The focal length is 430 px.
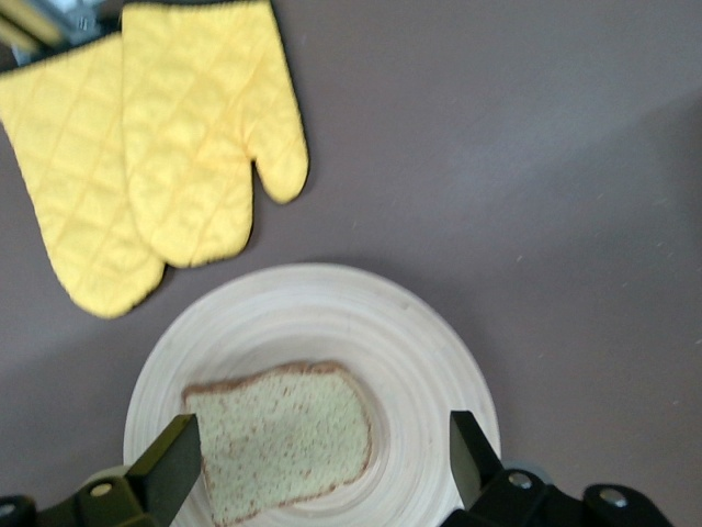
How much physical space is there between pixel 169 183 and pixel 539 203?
32.2 cm

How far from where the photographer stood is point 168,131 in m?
0.36

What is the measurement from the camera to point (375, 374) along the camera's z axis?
0.36m

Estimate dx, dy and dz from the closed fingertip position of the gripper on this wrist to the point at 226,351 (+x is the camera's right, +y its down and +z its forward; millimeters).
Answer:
(-95, 12, 189)

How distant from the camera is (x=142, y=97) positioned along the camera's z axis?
36.4 centimetres

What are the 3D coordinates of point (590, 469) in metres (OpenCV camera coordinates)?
(0.211, 0.182, 0.375)

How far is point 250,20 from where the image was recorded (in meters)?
0.37

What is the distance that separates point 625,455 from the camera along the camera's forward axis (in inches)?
14.71

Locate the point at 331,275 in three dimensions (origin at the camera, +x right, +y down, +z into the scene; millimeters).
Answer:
(-18, 8, 342)

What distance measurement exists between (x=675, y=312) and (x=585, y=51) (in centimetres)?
24.5

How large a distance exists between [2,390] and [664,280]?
604 millimetres

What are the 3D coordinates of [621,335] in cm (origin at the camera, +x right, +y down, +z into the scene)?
(23.8, 6.2, 37.4)

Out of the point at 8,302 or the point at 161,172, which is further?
the point at 8,302

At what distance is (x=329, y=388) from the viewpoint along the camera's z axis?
35.2cm

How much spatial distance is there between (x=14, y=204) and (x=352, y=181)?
309mm

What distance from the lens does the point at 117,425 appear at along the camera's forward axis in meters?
0.38

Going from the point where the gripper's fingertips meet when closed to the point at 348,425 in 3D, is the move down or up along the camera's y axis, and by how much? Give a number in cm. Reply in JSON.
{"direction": "down", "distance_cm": 7.4}

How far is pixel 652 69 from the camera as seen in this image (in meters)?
0.37

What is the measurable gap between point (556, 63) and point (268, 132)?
0.862ft

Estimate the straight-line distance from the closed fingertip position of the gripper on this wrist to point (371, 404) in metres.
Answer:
0.21

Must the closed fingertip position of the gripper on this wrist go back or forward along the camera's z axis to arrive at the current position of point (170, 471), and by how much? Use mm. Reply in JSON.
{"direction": "back", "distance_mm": 39}

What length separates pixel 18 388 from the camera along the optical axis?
38.5cm

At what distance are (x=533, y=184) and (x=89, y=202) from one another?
0.39m
